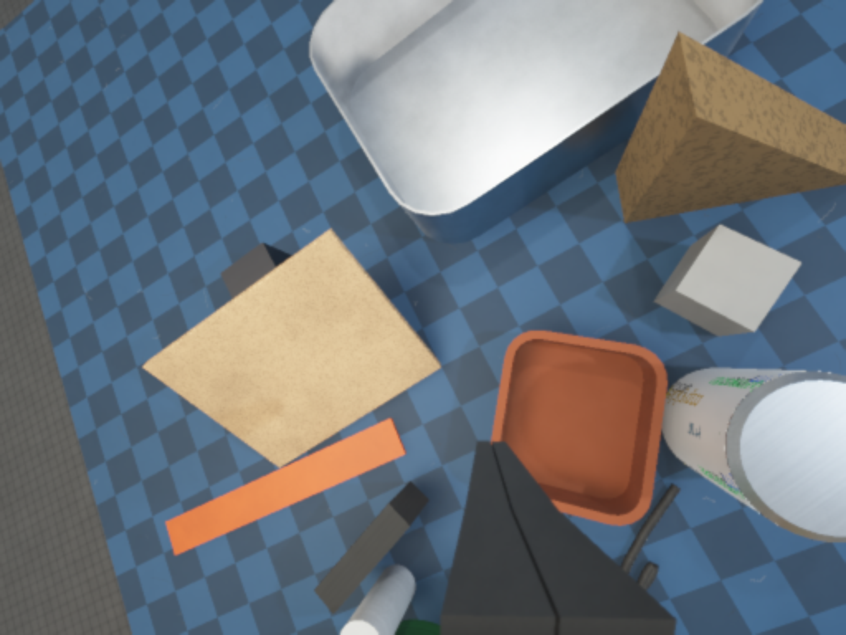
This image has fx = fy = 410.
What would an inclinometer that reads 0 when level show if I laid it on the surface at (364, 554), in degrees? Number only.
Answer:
0
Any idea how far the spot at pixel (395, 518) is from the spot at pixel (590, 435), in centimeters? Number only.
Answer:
15.2
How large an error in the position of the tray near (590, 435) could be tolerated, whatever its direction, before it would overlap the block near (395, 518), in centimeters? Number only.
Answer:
6.1
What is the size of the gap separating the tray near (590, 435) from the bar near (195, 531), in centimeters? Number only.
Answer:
7.0
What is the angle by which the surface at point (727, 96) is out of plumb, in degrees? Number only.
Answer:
46
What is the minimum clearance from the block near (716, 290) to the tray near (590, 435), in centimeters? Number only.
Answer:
3.9
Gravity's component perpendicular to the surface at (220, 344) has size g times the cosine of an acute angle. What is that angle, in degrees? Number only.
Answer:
42
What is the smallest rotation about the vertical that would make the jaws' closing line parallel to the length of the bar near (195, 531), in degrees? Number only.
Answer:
25
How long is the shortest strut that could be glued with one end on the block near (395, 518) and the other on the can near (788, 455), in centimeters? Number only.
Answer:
18.0
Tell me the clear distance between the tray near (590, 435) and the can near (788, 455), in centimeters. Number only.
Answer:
0.7
